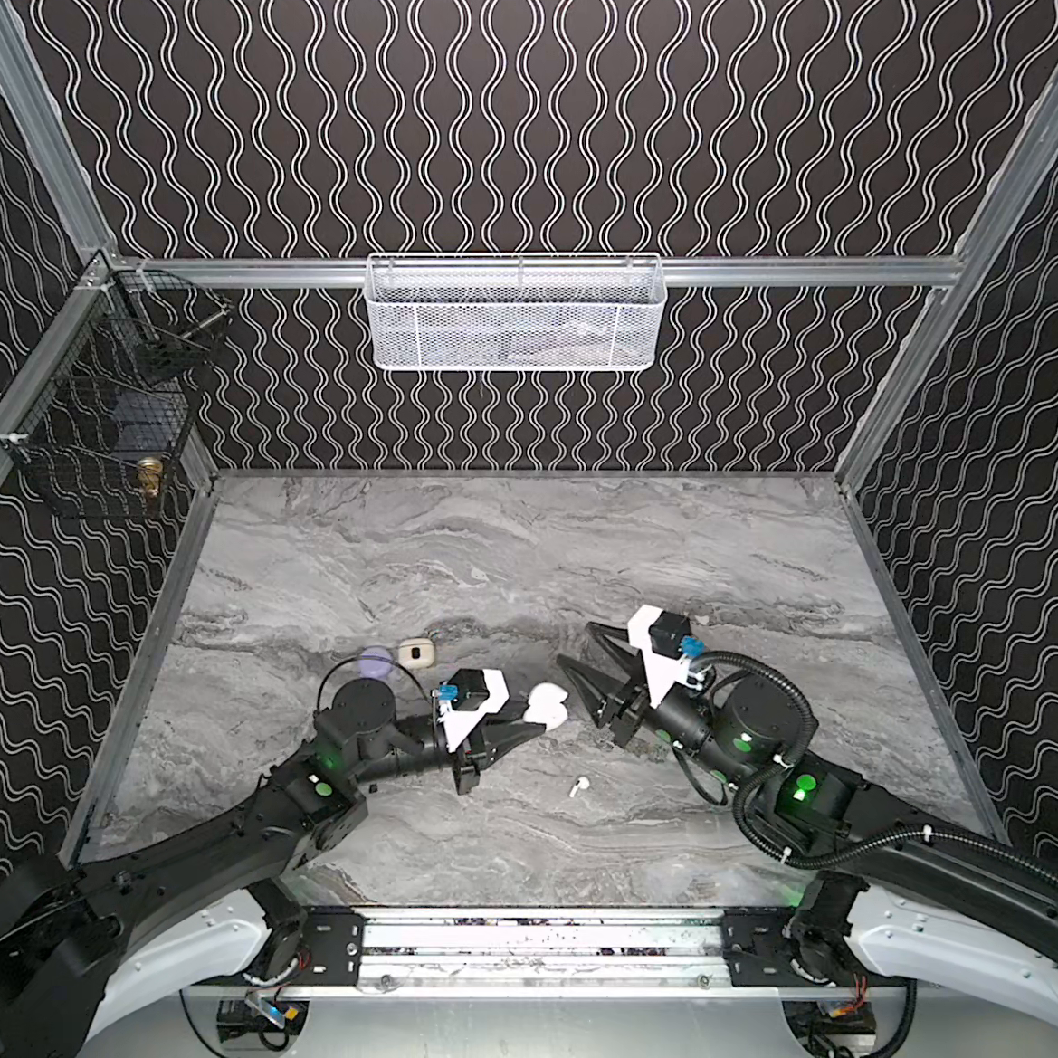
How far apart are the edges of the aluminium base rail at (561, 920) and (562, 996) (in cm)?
7.6
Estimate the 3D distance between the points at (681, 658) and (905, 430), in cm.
79.7
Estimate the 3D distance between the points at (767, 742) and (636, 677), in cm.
12.9
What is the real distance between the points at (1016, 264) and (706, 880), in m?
0.877
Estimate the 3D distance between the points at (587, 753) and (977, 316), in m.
0.815
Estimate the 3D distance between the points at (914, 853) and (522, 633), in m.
0.586
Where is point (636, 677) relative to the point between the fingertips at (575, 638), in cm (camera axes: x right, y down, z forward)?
4.9, 2.7, -6.6
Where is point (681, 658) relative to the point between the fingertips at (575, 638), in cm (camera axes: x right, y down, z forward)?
7.8, 0.2, -10.9
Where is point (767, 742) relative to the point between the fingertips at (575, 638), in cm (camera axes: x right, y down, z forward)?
13.3, 6.1, -15.9
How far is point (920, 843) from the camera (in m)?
0.514
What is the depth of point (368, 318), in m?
0.889
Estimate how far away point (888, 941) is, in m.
0.604
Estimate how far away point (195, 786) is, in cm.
88.4
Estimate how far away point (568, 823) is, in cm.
85.4
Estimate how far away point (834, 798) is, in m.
0.566
